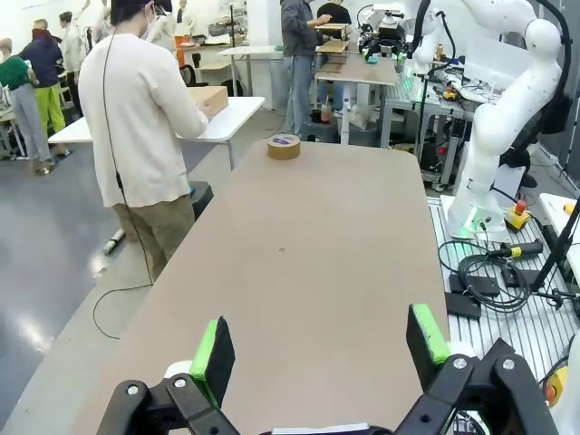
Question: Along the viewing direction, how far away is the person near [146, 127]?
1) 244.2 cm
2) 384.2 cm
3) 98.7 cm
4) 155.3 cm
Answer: 3

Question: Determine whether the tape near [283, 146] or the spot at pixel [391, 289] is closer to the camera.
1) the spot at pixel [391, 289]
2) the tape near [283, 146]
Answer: 1

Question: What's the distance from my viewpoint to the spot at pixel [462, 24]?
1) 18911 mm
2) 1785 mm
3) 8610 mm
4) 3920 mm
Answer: 4

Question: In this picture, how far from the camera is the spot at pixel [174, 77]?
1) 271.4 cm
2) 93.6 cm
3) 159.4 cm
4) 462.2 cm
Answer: 2

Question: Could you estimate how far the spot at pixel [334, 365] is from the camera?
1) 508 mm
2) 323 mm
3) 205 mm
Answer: 1

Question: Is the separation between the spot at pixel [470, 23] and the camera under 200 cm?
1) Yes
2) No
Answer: 2

